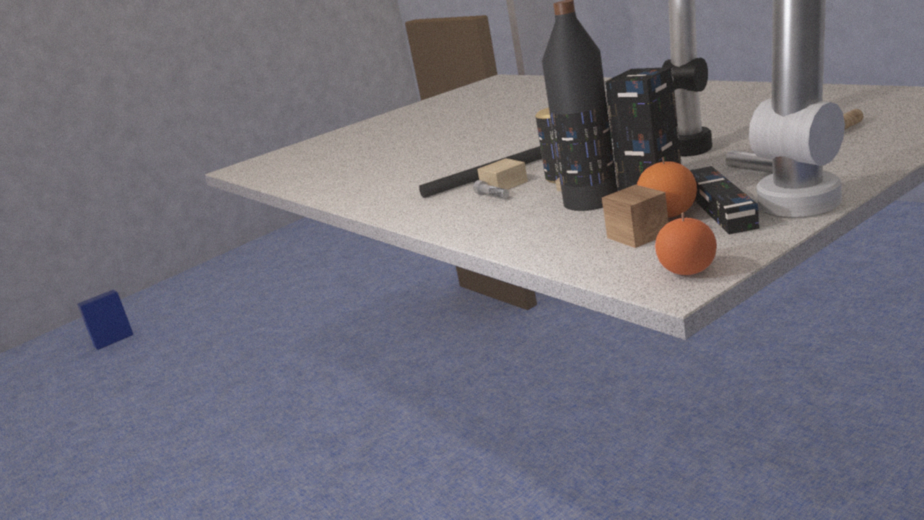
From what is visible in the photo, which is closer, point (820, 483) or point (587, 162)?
point (587, 162)

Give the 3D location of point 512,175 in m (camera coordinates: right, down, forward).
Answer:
(0.090, -0.148, 1.464)

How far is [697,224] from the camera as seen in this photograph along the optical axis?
3.263ft

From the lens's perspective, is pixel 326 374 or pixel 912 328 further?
pixel 326 374

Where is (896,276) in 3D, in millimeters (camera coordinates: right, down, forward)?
(1459, 55, 2795)

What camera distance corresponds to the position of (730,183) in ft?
3.874

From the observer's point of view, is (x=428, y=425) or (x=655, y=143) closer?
(x=655, y=143)

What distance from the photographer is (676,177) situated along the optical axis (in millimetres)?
1161

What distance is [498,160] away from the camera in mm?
1556

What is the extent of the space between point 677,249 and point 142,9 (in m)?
3.588

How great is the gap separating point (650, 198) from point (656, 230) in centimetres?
4.9

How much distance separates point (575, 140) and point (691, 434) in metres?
1.242

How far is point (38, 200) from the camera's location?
369.3 cm

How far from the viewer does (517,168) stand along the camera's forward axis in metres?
1.466

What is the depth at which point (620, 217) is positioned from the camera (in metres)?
1.131

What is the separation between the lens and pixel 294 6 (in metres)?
4.461

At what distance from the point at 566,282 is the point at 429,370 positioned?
1785 millimetres
